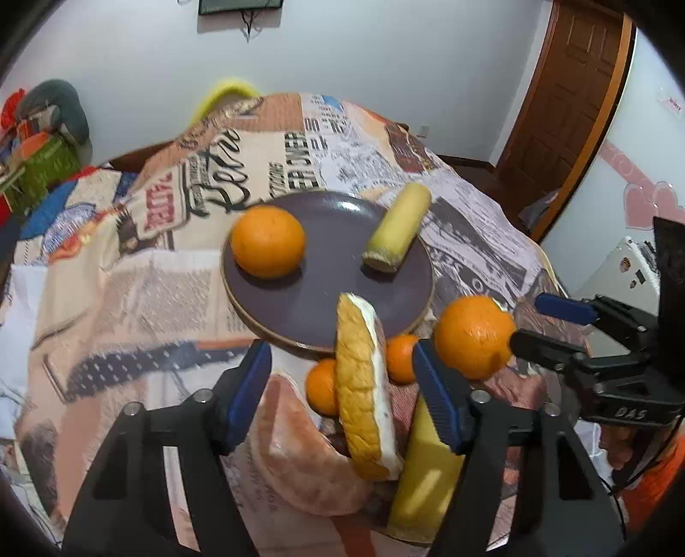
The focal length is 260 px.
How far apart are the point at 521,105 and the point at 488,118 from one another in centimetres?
35.2

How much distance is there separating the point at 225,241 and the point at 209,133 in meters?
0.41

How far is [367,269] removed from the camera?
24.9 centimetres

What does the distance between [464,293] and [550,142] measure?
6.800ft

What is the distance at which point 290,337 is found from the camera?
0.17m

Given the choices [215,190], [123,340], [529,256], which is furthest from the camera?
[529,256]

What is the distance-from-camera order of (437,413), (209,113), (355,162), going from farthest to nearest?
1. (209,113)
2. (355,162)
3. (437,413)

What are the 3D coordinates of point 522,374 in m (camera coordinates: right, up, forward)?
(0.160, -0.087, 0.184)

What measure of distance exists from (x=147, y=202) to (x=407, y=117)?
1.71 meters

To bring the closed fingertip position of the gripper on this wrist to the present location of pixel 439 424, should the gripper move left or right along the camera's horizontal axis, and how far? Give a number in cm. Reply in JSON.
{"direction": "right", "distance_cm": 3.3}

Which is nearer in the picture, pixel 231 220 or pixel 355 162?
pixel 231 220

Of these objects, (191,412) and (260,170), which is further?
(260,170)

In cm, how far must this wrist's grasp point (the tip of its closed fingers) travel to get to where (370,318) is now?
2.8

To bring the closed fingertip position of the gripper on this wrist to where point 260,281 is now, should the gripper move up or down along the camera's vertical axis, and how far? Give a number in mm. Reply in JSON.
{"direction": "up", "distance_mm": 30}

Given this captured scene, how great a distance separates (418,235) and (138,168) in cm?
90.0

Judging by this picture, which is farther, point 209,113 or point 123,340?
point 209,113

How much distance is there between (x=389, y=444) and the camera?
0.11 meters

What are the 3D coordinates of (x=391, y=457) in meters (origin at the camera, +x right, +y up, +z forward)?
(0.025, -0.094, 0.112)

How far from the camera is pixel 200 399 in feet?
0.22

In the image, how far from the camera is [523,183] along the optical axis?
1687 mm

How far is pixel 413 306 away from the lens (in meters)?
0.22

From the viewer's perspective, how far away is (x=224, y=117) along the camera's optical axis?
471mm

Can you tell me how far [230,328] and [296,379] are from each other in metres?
0.06

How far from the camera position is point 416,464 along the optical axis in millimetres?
117

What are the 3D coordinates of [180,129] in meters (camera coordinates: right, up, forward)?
(-0.882, 0.796, 1.057)

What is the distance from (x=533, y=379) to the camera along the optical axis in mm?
179

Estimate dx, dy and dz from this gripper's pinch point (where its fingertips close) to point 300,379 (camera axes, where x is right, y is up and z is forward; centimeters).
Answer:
(-2.9, -3.6, 4.0)
